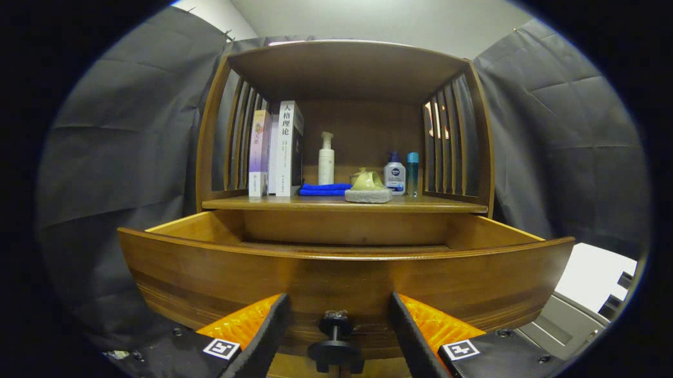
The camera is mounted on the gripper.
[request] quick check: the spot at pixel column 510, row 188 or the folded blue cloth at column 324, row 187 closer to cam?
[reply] folded blue cloth at column 324, row 187
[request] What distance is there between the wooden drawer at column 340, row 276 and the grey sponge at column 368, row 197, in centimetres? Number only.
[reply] 22.0
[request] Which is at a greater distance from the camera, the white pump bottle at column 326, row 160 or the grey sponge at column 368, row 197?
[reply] white pump bottle
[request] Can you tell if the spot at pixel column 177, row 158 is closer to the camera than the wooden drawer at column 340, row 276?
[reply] Nope.
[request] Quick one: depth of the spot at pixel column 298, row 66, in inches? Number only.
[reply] 17.4
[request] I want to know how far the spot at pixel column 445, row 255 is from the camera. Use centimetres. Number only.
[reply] 13.0
